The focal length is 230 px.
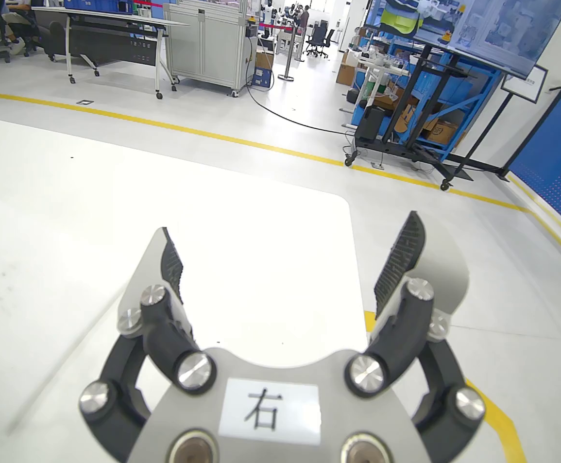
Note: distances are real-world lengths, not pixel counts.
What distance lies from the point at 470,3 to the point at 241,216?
6.822ft

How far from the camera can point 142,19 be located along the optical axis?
2.005 metres

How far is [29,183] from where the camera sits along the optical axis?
0.347m

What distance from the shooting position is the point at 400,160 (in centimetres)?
235.4

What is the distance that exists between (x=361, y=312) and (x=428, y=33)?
6.637 ft

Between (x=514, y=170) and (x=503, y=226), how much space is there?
100.4 cm

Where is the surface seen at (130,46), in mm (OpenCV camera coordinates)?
(-1629, -2011, 2225)

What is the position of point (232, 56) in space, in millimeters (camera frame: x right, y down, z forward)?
(-561, -2110, 2596)

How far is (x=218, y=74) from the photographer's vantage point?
274.2 cm

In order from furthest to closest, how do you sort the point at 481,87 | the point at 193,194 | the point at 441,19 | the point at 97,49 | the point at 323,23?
the point at 323,23 > the point at 97,49 > the point at 481,87 > the point at 441,19 > the point at 193,194

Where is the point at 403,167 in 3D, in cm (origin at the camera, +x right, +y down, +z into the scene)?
(120.9, -61.7, 224.0)

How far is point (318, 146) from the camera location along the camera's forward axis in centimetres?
225.2

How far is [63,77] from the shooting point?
2355mm

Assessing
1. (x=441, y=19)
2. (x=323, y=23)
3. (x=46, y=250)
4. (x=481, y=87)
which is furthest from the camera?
(x=323, y=23)

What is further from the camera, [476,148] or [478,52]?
[476,148]

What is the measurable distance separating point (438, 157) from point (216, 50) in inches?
109.93

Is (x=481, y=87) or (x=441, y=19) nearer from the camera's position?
(x=441, y=19)

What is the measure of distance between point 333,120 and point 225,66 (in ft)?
4.971

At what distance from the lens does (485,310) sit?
4.148 feet

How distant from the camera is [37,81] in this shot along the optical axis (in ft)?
7.128

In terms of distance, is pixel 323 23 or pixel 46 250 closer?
pixel 46 250

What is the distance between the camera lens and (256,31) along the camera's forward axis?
112.59 inches

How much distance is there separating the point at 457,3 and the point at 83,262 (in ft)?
7.420
